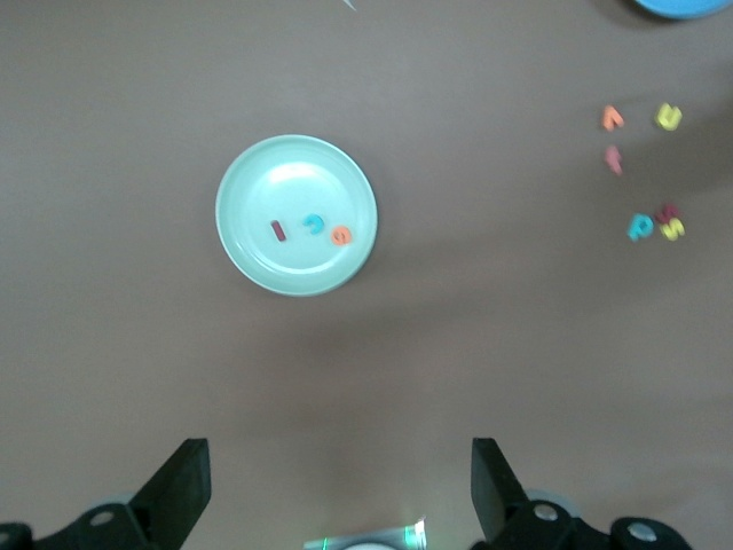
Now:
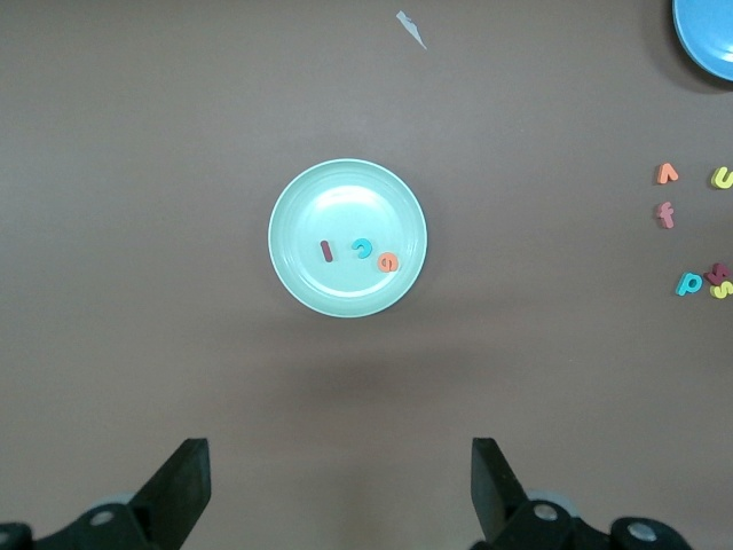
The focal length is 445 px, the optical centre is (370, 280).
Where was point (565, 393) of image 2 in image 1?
[528, 344]
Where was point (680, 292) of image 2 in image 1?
[632, 236]
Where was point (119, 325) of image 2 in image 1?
[83, 326]
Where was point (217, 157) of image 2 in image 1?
[153, 147]
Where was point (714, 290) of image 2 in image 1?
[664, 231]
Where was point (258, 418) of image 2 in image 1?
[234, 400]
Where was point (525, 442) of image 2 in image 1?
[493, 394]
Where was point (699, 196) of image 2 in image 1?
[645, 137]
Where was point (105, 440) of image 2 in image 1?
[89, 437]
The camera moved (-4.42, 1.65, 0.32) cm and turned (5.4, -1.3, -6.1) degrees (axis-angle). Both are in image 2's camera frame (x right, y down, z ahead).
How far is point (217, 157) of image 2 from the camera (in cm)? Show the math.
Same point in image 1: (153, 147)
Lens distortion: small
Corrected for the turn = (153, 147) rotated by (-5.4, 1.3, 6.1) degrees = (183, 172)
Disparity in x = 183 - 217 = -34 px
Pixels from centre = 183 - 370 = -187 px
Depth = (focal length · move right - pixels from centre · move ahead) / disparity = (445 · (-4.42) - (-187) · 0.32) / (-34) = (-1966.9 - (-59.84)) / (-34) = -1907.06 / (-34) = 56.1 cm
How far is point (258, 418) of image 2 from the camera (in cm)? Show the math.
Same point in image 1: (234, 400)
Lens distortion: small
Corrected for the turn = (234, 400) rotated by (-5.4, 1.3, 6.1) degrees = (227, 430)
Disparity in x = 227 - 258 = -31 px
Pixels from centre = 227 - 370 = -143 px
Depth = (focal length · move right - pixels from centre · move ahead) / disparity = (445 · (-4.42) - (-143) · 0.32) / (-31) = (-1966.9 - (-45.76)) / (-31) = -1921.14 / (-31) = 62.0 cm
